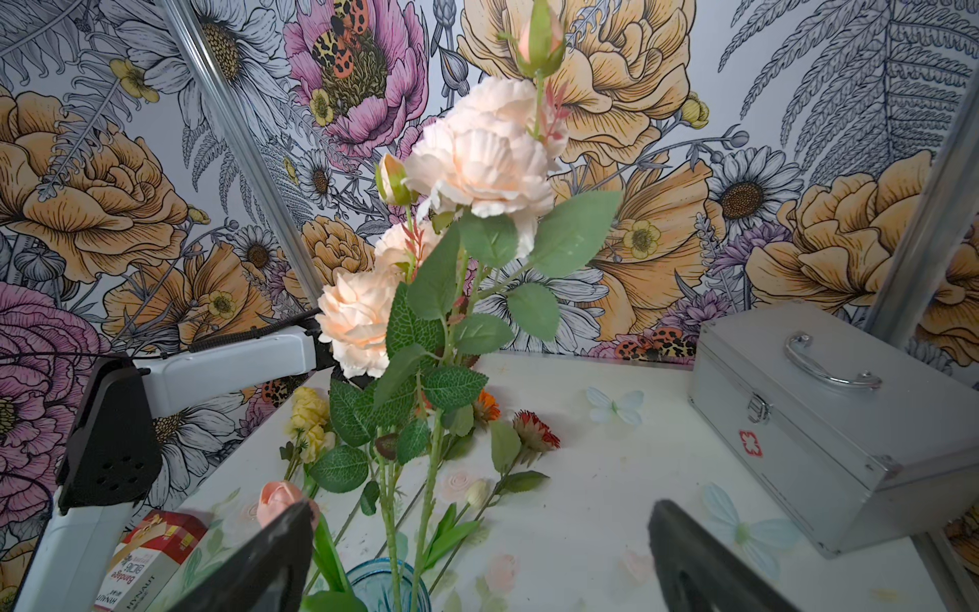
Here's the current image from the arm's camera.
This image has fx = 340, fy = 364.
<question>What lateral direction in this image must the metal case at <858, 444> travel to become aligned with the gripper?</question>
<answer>Left.</answer>
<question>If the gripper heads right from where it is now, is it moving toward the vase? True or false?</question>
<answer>False.</answer>
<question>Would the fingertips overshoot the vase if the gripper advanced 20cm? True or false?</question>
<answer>True.</answer>
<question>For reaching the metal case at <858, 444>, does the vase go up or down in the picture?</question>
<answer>Up.</answer>
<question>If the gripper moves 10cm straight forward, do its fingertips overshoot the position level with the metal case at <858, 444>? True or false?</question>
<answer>False.</answer>
